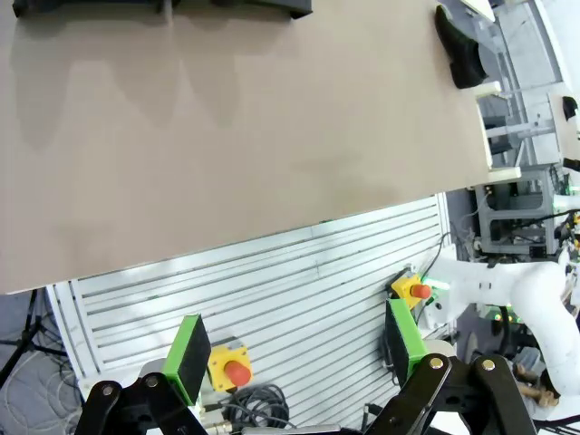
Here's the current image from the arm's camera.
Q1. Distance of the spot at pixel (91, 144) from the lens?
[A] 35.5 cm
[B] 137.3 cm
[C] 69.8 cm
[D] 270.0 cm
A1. A

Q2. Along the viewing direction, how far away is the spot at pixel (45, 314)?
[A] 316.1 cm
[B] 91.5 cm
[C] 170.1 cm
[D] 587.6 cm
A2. B

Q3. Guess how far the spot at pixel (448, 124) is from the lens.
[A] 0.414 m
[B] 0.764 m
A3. B

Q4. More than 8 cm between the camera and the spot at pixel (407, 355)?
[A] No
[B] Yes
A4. B

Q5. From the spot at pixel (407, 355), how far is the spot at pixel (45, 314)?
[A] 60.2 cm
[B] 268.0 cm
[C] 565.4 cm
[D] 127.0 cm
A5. D

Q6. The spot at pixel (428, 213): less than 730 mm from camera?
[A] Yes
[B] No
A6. B

